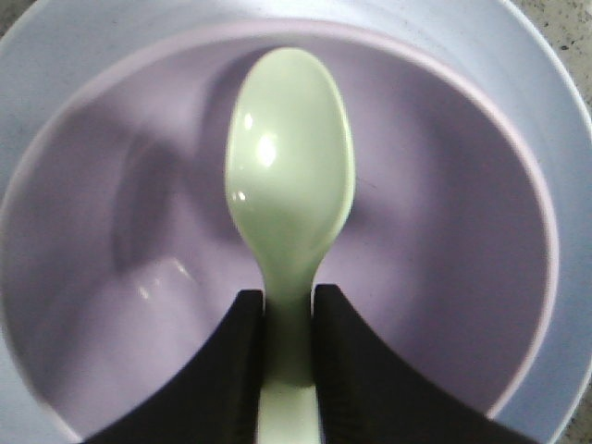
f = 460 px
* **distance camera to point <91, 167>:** 15 cm
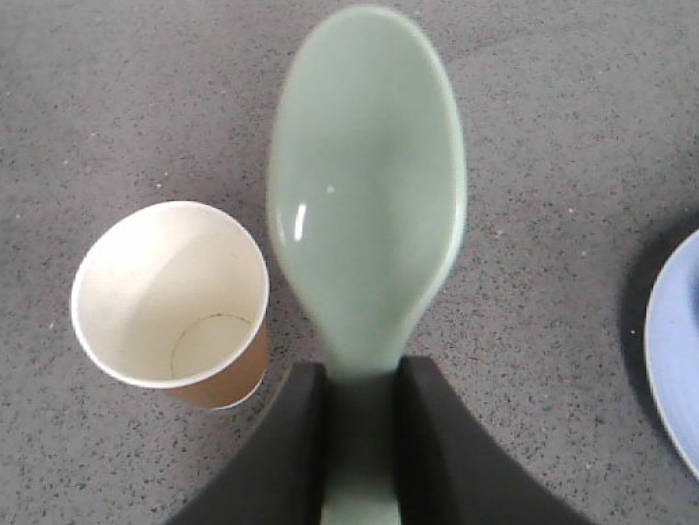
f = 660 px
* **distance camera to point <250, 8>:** 54 cm
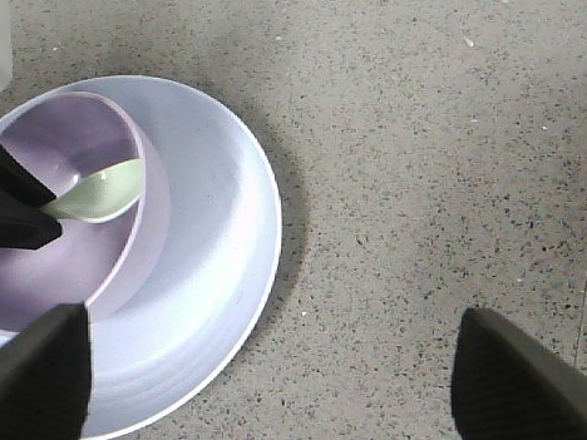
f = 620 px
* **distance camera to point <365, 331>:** 35 cm
